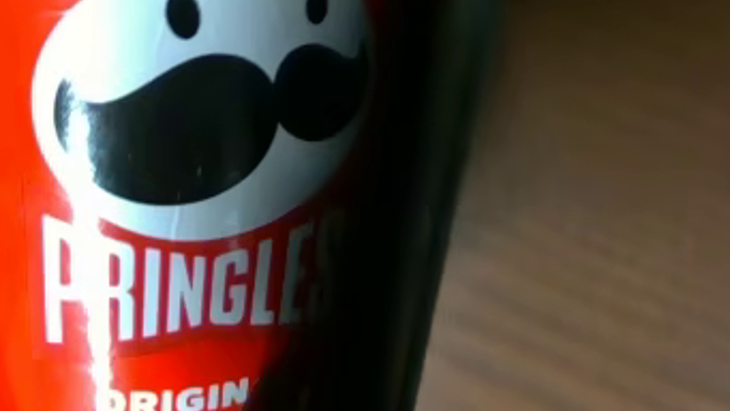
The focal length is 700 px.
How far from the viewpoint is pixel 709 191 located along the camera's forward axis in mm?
146

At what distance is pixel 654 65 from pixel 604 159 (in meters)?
0.020

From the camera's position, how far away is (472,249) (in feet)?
0.497

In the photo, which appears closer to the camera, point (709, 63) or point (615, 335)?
point (709, 63)

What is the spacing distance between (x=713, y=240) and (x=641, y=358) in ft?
0.102

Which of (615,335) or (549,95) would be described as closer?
(549,95)

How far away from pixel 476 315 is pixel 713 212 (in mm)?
52

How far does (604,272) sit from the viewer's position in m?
0.154

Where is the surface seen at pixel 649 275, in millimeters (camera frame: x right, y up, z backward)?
(59, -14, -154)

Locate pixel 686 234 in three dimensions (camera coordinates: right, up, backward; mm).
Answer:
(65, -6, -150)

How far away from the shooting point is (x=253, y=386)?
95mm

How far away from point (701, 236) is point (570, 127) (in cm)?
3.7

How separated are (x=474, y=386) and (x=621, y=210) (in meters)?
0.053

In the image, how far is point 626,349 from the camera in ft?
0.533

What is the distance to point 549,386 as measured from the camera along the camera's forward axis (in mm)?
167

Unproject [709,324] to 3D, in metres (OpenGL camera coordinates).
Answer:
(0.073, -0.025, -0.159)

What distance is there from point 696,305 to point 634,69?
55 millimetres

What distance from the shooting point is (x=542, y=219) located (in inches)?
5.86

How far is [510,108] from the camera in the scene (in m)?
0.138

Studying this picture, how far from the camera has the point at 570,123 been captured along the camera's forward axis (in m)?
0.140
